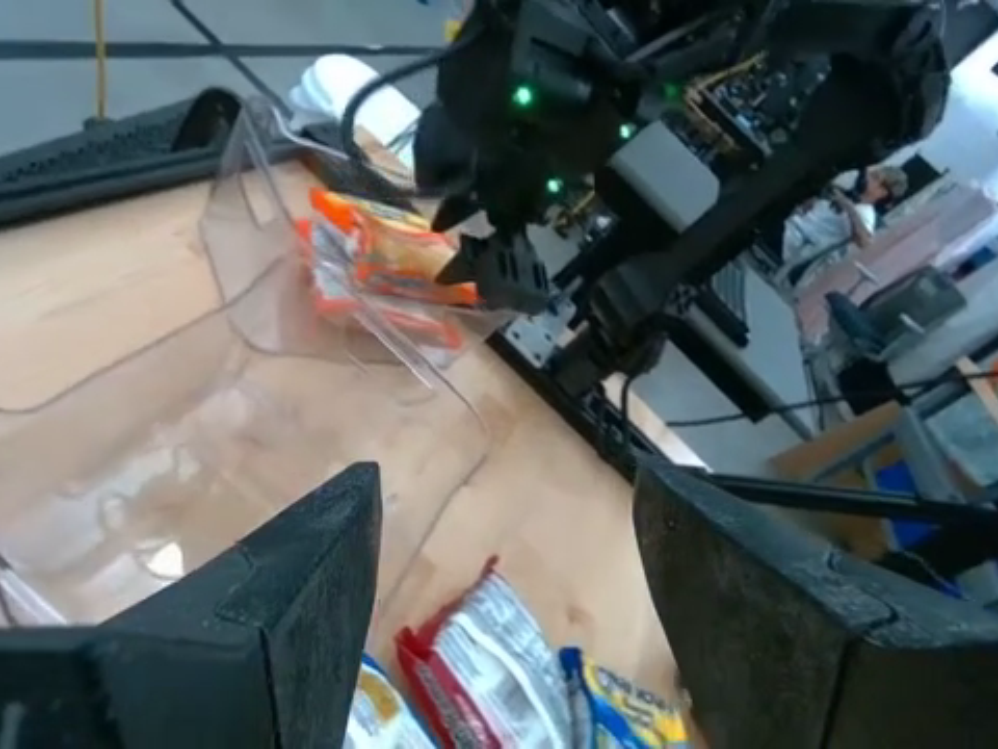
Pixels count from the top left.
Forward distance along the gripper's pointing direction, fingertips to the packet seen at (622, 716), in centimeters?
22.8 cm.
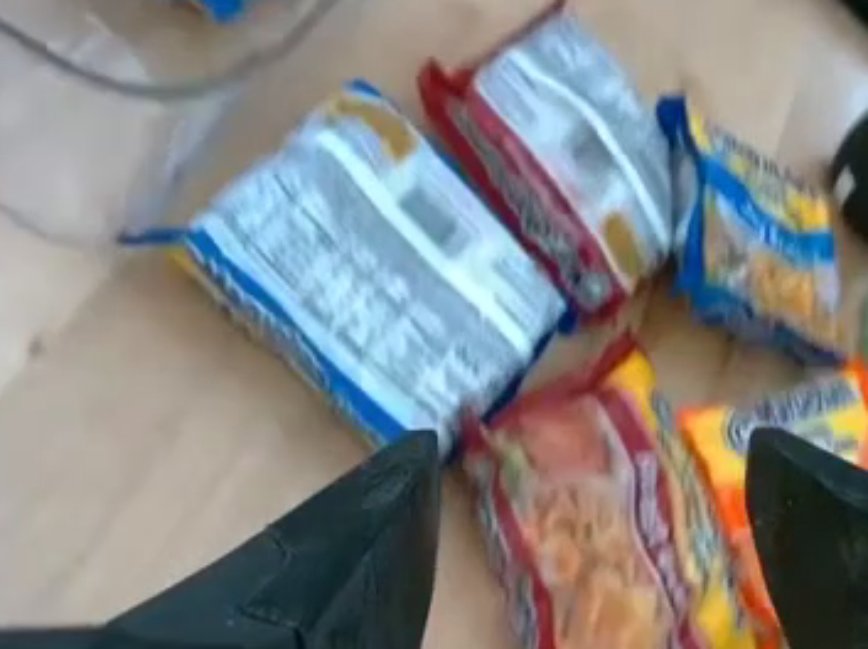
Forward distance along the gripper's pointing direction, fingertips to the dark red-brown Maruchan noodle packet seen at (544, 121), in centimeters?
25.1 cm.
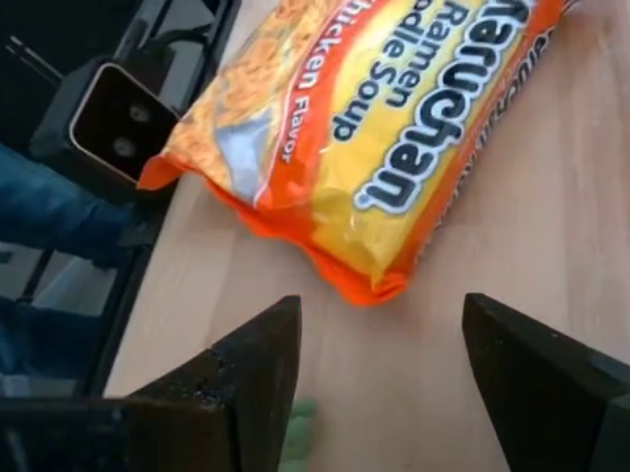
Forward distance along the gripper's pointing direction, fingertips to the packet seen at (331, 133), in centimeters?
3.4 cm.
